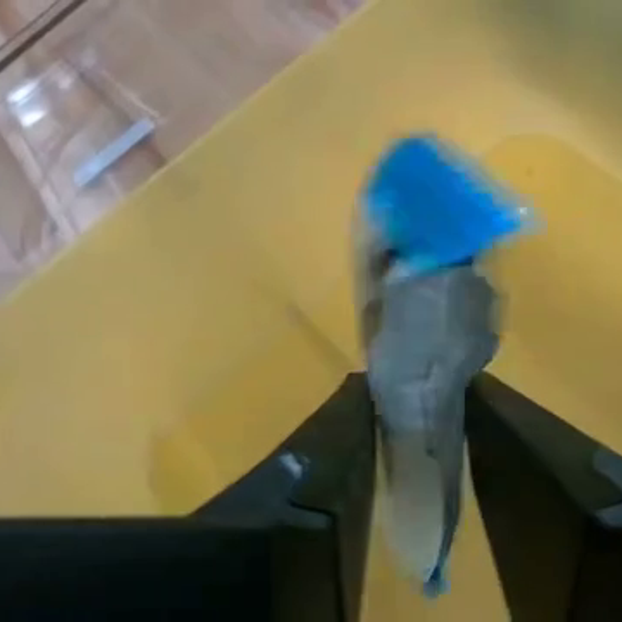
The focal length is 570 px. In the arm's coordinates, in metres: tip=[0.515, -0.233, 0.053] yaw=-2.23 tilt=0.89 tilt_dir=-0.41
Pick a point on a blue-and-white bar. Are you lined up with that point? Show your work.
Blue-and-white bar: pixel (424, 329)
Spot straight below the gripper: (431, 402)
Gap right in the image ≈ 0.004 m
Gap up in the image ≈ 0.005 m
Image right, in the arm's axes = (cos(yaw), sin(yaw)) = (cos(-2.23), sin(-2.23)) = (-0.612, -0.790)
Image up, in the arm's axes = (-sin(yaw), cos(yaw)) = (0.790, -0.612)
Move = gap right * image right + gap up * image up = 0.004 * (-0.612, -0.790) + 0.005 * (0.790, -0.612) = (0.002, -0.006) m
New position = tip + move = (0.515, -0.233) + (0.002, -0.006) = (0.517, -0.239) m
Distance to move = sqrt(0.002^2 + (-0.006)^2) = 0.006 m
Lined up (within 0.02 m)? 0.006 < 0.02, so yes
